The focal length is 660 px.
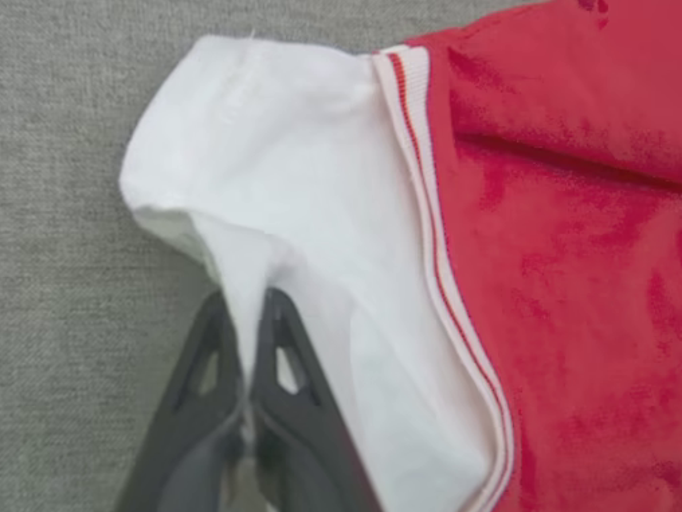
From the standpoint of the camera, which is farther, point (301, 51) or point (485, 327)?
point (485, 327)

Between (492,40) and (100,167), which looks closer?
(100,167)

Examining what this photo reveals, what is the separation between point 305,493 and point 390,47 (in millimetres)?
137

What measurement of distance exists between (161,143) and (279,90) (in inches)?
1.25

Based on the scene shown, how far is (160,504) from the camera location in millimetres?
65

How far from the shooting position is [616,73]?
8.08 inches

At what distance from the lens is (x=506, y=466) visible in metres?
0.180

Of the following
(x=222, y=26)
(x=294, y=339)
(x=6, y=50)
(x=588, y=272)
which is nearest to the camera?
(x=294, y=339)

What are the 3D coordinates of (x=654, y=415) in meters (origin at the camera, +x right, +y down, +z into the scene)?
(0.089, 0.046, 0.206)

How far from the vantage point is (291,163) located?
0.534 ft

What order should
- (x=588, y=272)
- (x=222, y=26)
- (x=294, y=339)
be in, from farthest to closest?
1. (x=588, y=272)
2. (x=222, y=26)
3. (x=294, y=339)

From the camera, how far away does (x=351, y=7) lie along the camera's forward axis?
0.194 meters

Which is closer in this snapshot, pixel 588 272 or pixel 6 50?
pixel 6 50

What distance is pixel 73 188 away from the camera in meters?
0.149

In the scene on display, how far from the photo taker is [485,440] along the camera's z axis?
179mm

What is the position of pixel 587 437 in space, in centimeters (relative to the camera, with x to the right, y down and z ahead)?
(6.7, 5.1, 19.6)

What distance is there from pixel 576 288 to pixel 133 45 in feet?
0.470

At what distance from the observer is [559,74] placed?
19.4cm

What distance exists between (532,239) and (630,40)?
7.9 centimetres

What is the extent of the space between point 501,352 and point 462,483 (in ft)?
0.123

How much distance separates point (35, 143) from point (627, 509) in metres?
0.188

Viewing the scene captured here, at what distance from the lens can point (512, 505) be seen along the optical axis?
18.4 centimetres

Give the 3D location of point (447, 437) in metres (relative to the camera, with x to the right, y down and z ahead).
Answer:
(0.026, 0.045, 0.170)
